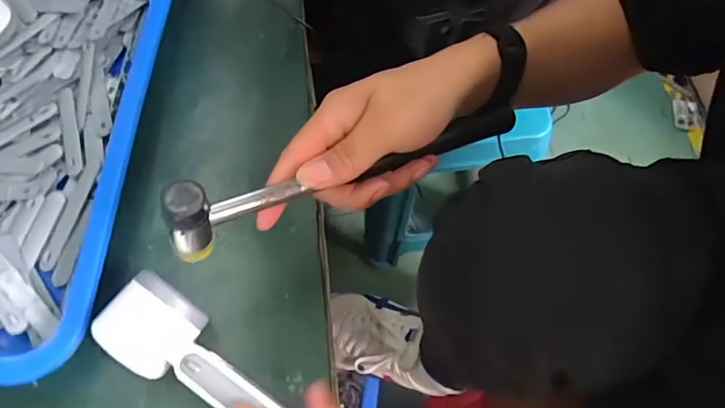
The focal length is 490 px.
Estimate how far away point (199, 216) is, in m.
0.303
